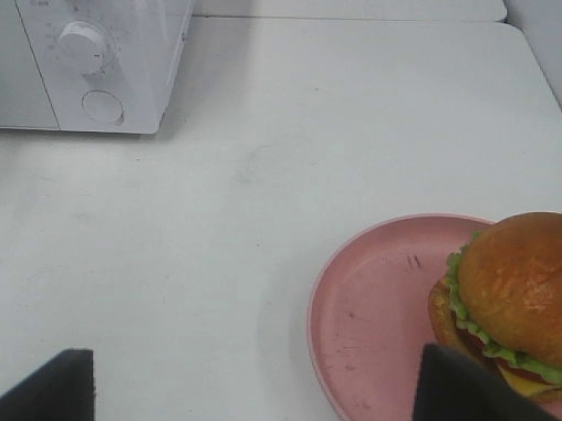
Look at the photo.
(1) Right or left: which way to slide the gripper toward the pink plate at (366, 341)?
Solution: right
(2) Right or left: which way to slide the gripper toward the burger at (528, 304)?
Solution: right
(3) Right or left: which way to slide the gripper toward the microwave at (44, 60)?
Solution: left
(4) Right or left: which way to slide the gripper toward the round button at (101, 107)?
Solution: left
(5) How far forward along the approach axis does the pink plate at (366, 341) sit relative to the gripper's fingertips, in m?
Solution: 0.243 m
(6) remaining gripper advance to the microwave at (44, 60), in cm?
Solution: 38.5 cm
